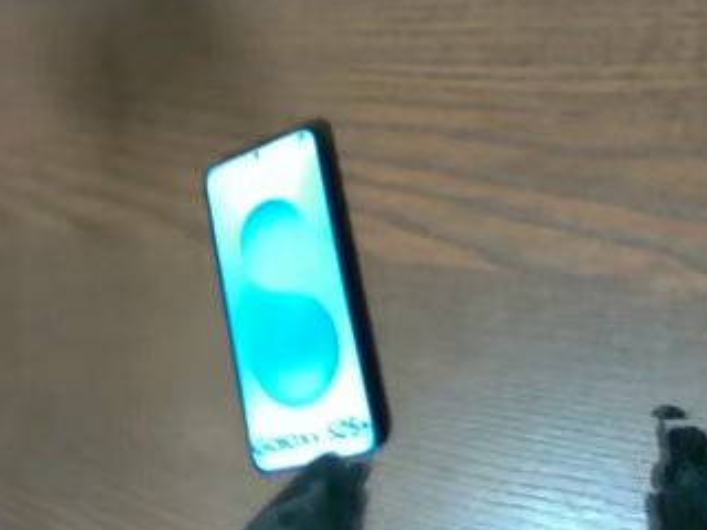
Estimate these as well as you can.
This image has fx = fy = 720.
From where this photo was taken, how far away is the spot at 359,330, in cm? Roughly 33.5cm from the viewpoint.
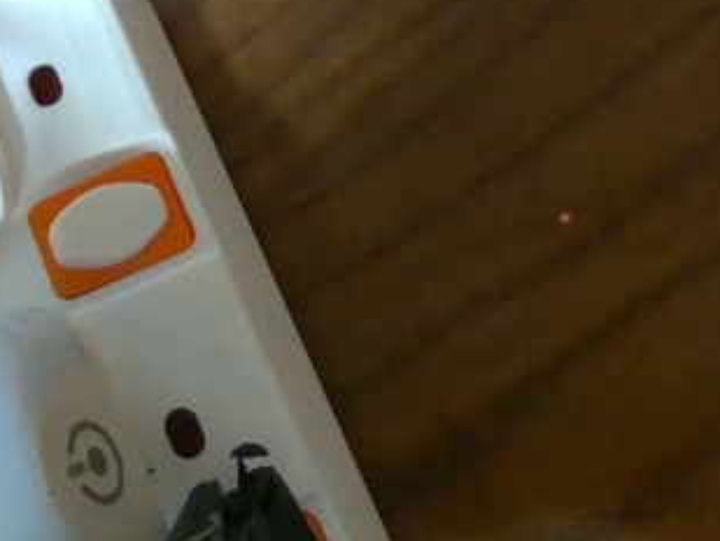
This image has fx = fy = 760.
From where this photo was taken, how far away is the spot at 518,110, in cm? Roughly 11.3cm from the viewpoint.
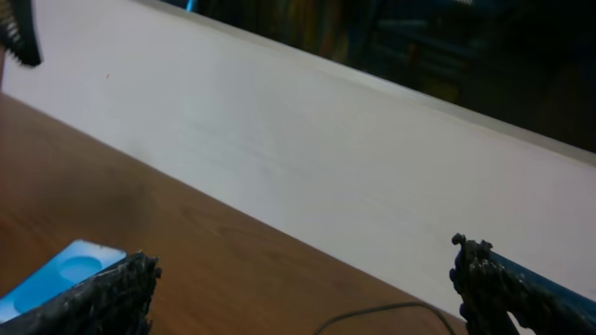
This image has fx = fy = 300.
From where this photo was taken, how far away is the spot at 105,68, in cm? Roughly 74.3cm from the viewpoint.
